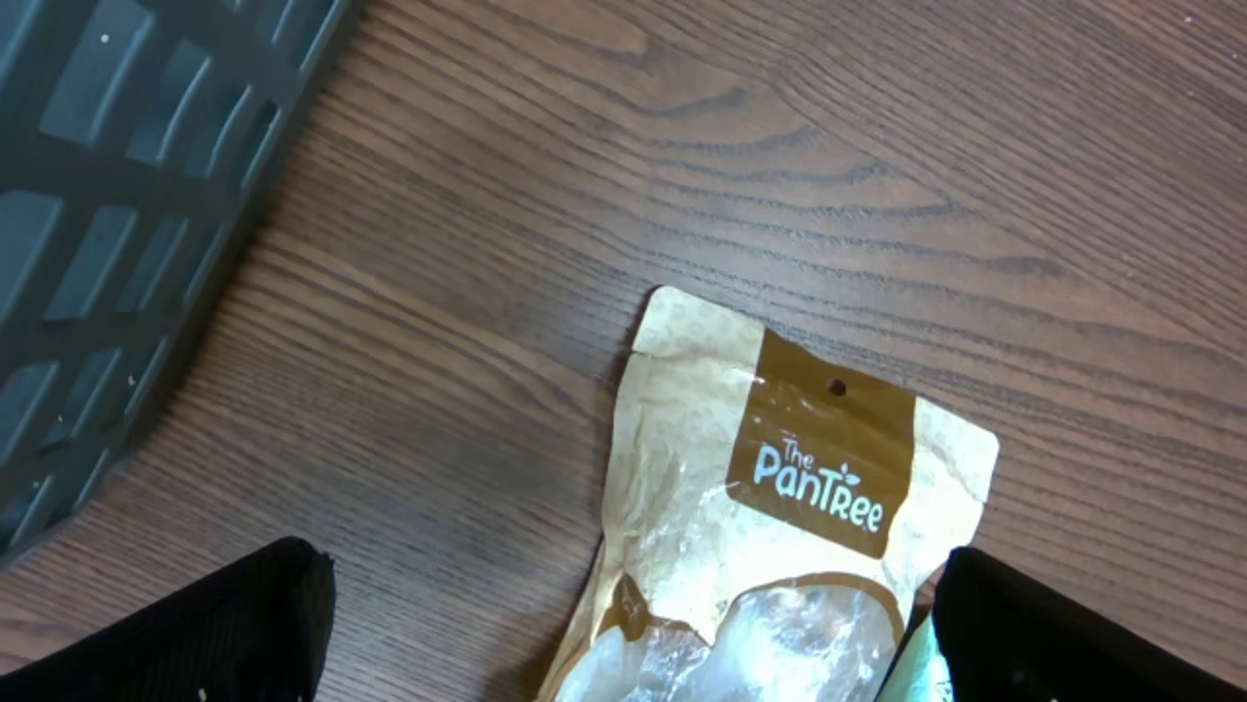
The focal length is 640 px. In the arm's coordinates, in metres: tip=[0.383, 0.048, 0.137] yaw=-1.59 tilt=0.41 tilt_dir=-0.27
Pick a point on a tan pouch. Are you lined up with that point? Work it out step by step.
Tan pouch: pixel (799, 480)
Going straight down, the gripper lands at: (581, 420)
Error right in the picture ≈ 0.073 m
Error up in the picture ≈ -0.016 m
Picture right, in the arm's axes = (cos(yaw), sin(yaw)) = (cos(-1.59), sin(-1.59)) = (-0.019, -1.000)
Picture up, in the arm's axes = (-sin(yaw), cos(yaw)) = (1.000, -0.019)
Move = error right * picture right + error up * picture up = 0.073 * (-0.019, -1.000) + (-0.016) * (1.000, -0.019) = (-0.017, -0.073) m
New position = tip + move = (0.383, 0.048) + (-0.017, -0.073) = (0.366, -0.025) m
Length of the move = sqrt((-0.017)^2 + (-0.073)^2) = 0.075 m
Lined up (within 0.02 m)? 0.075 >= 0.02, so no
